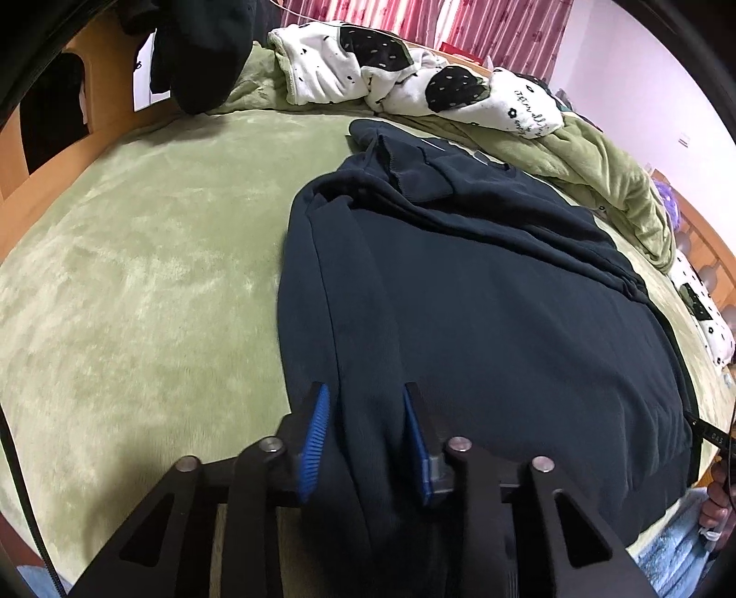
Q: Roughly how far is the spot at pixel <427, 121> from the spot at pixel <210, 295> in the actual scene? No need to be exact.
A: 62 cm
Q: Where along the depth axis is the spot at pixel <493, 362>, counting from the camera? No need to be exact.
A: 14 cm
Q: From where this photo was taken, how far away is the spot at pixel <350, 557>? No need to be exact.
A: 7 cm
